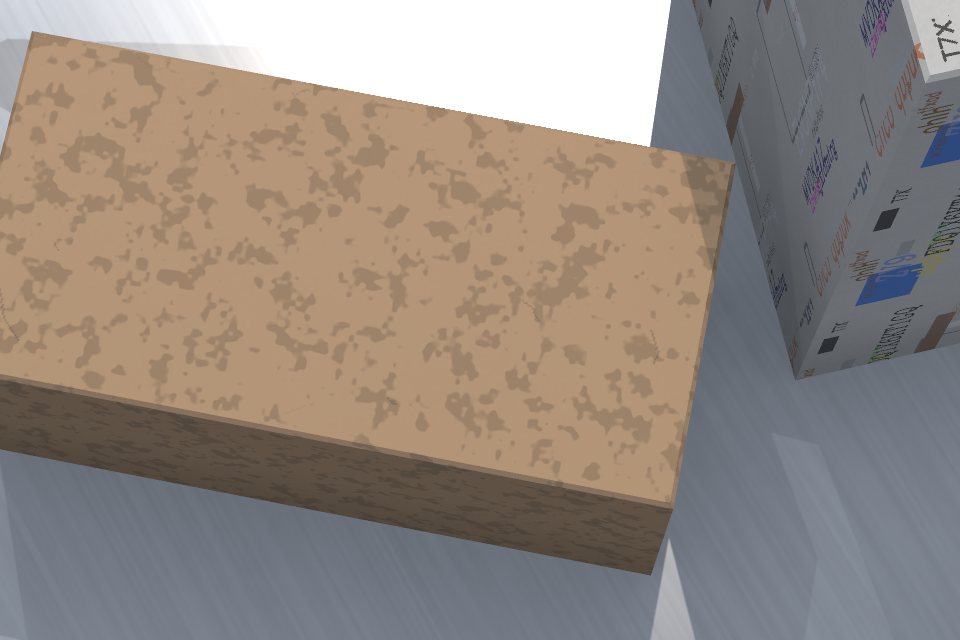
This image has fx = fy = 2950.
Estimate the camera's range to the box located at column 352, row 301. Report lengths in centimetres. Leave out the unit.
52.4
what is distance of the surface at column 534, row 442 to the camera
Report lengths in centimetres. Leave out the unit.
51.7
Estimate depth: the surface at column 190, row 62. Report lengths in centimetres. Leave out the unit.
53.6
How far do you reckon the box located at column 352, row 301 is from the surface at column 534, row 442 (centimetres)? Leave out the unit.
4.1
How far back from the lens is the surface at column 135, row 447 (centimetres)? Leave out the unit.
55.3
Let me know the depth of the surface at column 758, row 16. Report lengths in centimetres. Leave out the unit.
53.8
